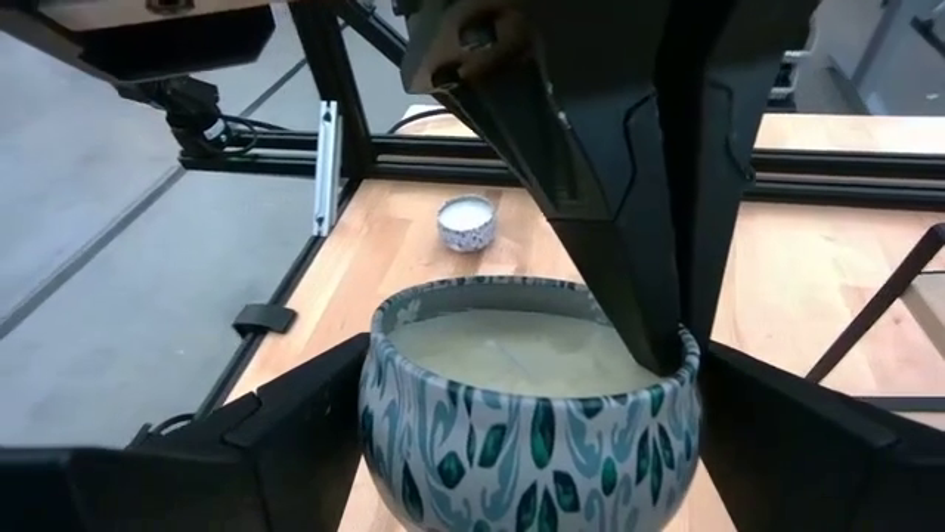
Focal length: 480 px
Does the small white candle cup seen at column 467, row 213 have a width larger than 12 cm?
No.
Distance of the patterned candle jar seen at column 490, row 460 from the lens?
6.8 cm.
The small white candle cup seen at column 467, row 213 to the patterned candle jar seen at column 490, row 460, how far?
43.7 cm.
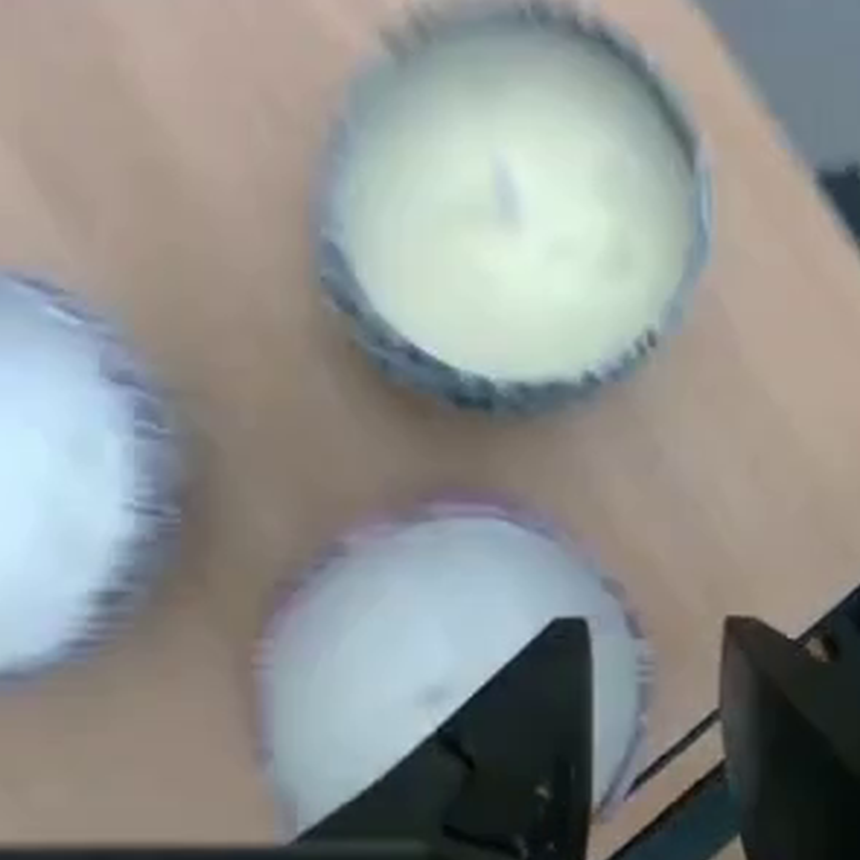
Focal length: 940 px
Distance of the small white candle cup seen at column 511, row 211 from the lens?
13.6 cm.
